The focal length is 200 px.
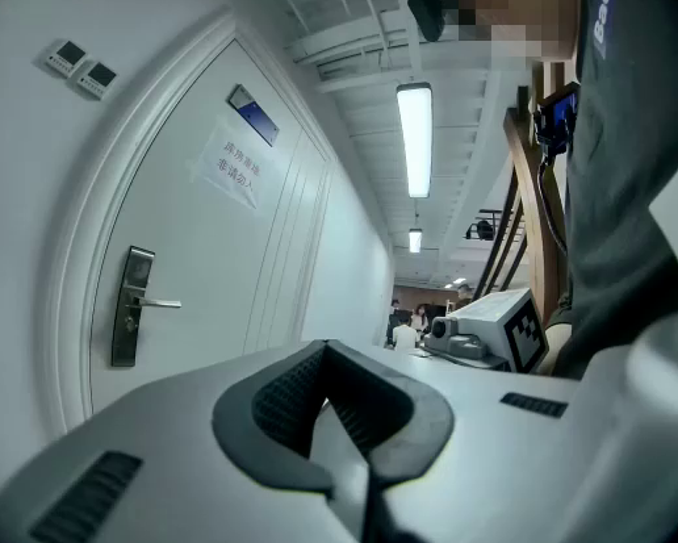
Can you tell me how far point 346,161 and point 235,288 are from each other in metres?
1.394

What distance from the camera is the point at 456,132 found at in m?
1.287

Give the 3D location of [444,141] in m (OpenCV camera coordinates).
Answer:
(0.957, -1.113, 1.419)

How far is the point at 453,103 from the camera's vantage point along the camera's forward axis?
103.2 centimetres

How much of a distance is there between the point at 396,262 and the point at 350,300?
2431mm

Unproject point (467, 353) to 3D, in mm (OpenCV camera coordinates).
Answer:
(106, 69, 148)

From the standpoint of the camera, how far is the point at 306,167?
3.376ft

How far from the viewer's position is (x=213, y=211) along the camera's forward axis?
22.66 inches

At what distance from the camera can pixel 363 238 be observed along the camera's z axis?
2.219 metres

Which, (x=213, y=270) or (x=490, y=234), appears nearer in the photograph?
(x=213, y=270)

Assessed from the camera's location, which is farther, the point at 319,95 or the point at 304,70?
the point at 319,95

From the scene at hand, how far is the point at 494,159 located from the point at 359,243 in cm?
149.8

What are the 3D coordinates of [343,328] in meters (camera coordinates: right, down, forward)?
(0.048, 0.560, 1.954)

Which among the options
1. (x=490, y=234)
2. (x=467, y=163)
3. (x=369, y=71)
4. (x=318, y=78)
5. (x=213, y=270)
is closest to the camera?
(x=213, y=270)

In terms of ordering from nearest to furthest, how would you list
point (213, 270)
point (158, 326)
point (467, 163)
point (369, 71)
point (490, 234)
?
point (158, 326) < point (213, 270) < point (369, 71) < point (467, 163) < point (490, 234)

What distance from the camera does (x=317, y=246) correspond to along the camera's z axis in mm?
1222

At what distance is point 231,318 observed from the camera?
723 mm

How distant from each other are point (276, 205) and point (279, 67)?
0.691 metres

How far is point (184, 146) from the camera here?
423mm

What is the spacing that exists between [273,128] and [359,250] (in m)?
1.548

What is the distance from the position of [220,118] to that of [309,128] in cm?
60.6

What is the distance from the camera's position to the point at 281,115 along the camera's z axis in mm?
757
